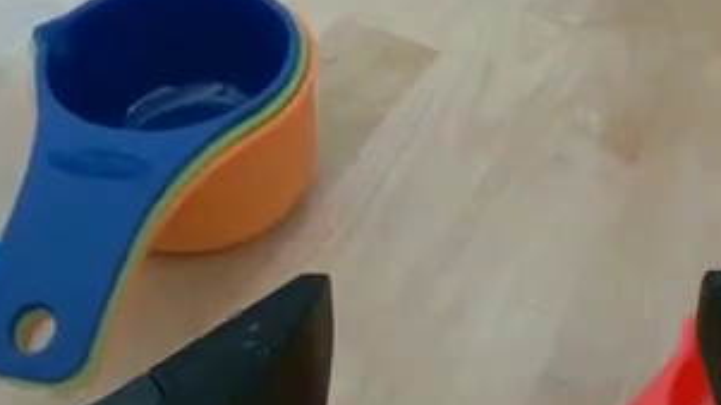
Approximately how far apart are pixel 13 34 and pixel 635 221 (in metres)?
0.263

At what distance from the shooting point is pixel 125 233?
0.636 ft

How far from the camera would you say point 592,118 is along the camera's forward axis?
29.7cm

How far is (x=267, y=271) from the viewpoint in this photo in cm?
25.4

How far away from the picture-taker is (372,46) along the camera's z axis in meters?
0.328

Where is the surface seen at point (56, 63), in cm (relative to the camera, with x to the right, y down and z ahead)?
(-8.8, -4.1, 23.4)

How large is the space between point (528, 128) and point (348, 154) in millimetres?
70

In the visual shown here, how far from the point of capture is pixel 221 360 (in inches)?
3.13

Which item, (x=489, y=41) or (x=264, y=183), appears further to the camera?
(x=489, y=41)

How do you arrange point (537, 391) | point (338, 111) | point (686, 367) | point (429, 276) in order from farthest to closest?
point (338, 111) > point (429, 276) > point (537, 391) > point (686, 367)

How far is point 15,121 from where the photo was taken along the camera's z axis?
0.994 feet

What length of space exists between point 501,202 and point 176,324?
0.376 ft

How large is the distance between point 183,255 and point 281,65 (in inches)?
2.72

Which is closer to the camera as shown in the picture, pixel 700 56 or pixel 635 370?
pixel 635 370

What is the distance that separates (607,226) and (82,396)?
0.567 ft

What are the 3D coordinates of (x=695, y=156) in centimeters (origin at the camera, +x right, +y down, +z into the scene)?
(12.7, -1.7, 28.3)

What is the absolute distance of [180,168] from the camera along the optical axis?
204mm

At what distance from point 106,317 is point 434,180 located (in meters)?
0.129

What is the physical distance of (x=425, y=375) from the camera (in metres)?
0.228

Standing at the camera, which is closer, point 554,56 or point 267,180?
point 267,180

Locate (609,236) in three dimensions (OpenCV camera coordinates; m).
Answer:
(0.085, 0.011, 0.259)

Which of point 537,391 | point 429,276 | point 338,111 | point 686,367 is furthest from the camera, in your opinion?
point 338,111

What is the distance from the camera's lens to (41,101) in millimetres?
219
